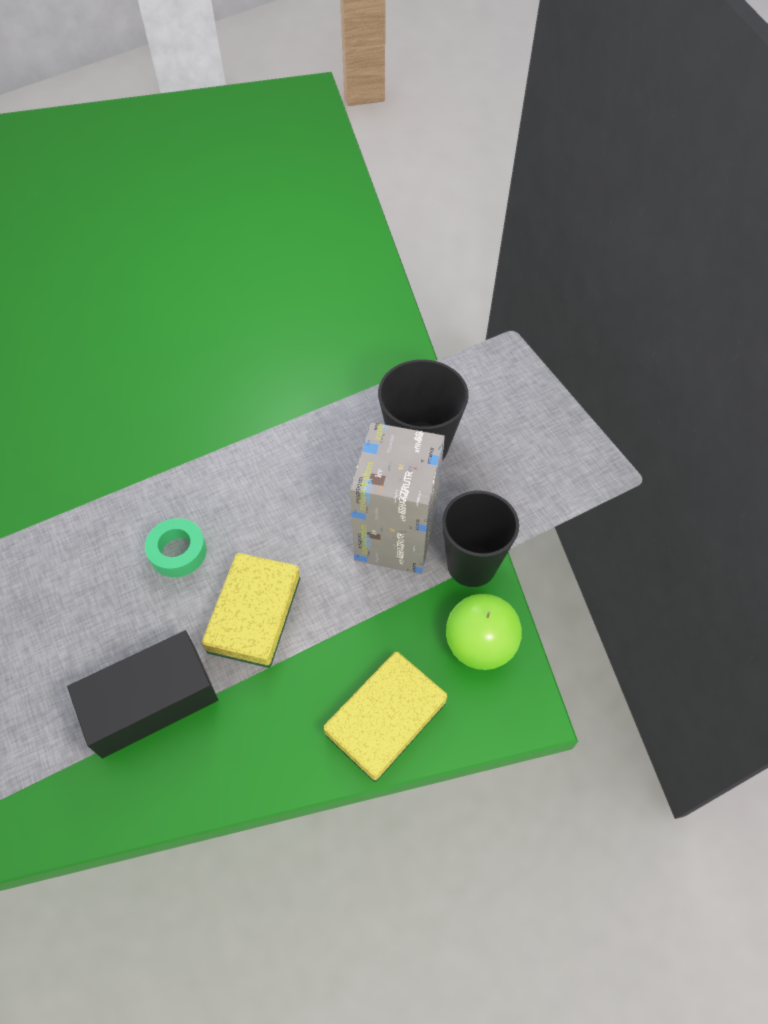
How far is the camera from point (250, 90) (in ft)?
3.957

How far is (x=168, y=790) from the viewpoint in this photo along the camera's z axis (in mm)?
654

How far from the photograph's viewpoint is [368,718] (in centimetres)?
66.2

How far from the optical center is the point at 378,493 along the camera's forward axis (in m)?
0.657

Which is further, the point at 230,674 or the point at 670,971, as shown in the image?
the point at 670,971

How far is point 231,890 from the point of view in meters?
1.279

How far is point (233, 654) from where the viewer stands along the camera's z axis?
27.58 inches

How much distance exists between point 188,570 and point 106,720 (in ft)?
0.546

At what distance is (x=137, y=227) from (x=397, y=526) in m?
0.621

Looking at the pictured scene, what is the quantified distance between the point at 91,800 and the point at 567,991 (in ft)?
3.011

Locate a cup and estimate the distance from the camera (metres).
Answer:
(424,398), 0.830 metres

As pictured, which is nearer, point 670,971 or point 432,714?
point 432,714

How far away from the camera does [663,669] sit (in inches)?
49.87

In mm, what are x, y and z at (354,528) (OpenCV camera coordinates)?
(-27, 15, 714)

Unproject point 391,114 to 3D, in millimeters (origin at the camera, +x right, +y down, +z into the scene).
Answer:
(24, -1250, 2444)

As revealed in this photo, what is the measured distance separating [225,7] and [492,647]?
2.869m

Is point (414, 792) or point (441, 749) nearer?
point (441, 749)

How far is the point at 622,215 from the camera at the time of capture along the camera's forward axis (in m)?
1.107
